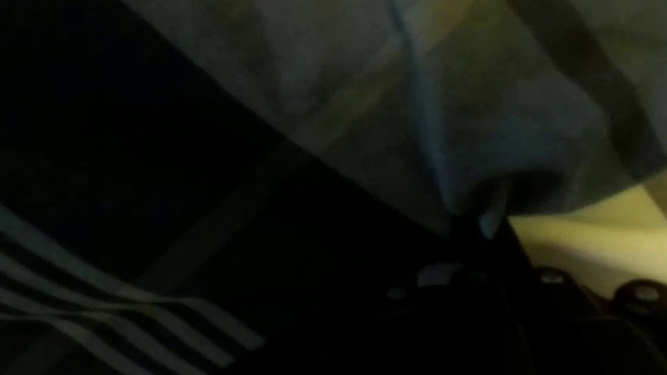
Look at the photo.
Query: How far into the scene is the duvet at column 306, row 18, counting from the camera?
Options: 0.293 m | 0.624 m | 0.065 m | 0.138 m
Result: 0.138 m
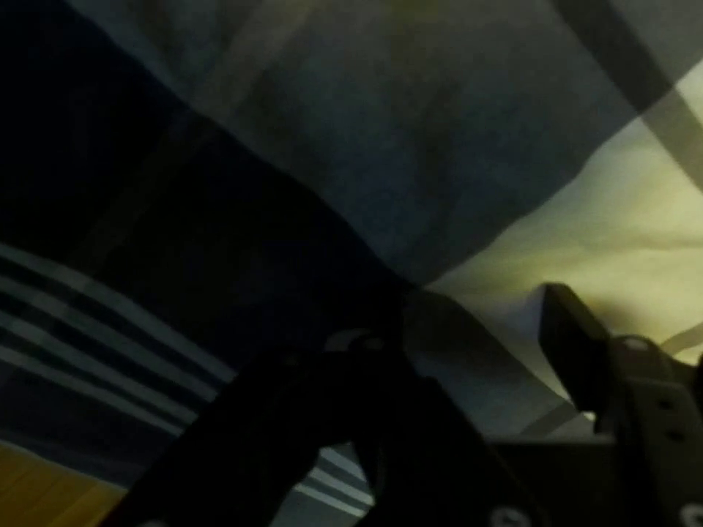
Query: How far into the scene is the duvet at column 426, row 168, counting from the camera?
Options: 0.144 m | 0.083 m | 0.048 m
Result: 0.144 m
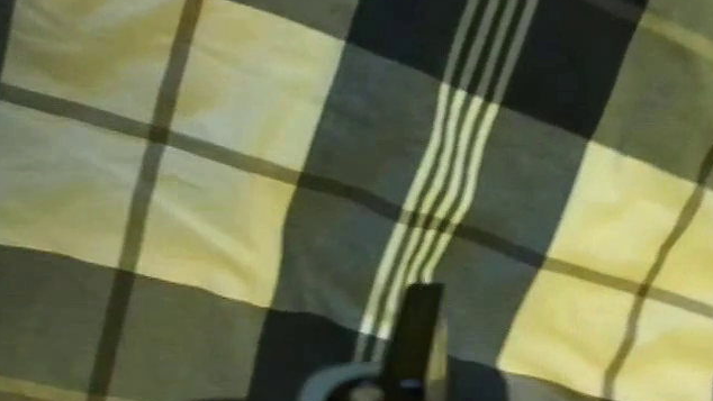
Query: How far into the scene is point column 587, row 143, counting from the camera?
Options: 0.849 m | 1.519 m | 0.474 m
Result: 0.474 m
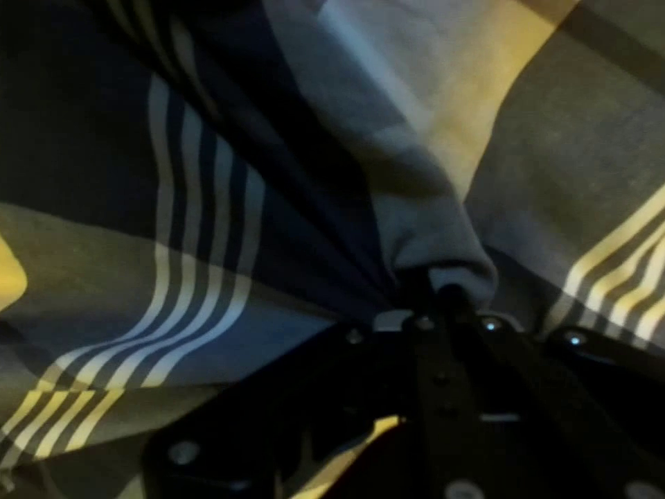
Query: How far into the scene is point column 86, row 199, counting from the camera?
Options: 0.089 m | 0.153 m
Result: 0.153 m
